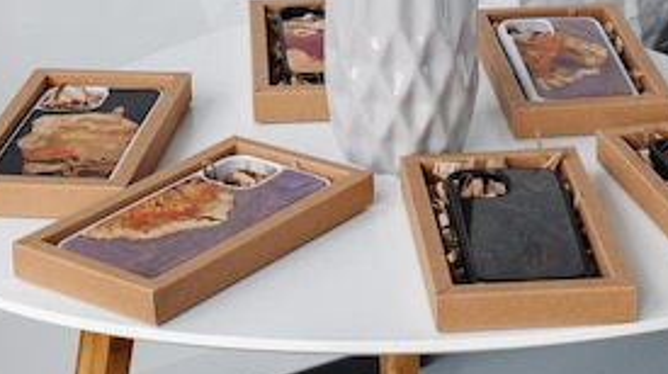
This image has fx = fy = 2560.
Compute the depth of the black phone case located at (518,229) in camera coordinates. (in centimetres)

146.6 cm, roughly.

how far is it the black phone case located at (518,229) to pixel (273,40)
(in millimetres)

About 335 mm.

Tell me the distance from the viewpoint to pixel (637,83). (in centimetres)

Its depth is about 166.1 cm.

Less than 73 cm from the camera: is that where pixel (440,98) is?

nope

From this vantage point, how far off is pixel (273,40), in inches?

About 69.0 in.

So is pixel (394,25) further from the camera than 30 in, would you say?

yep

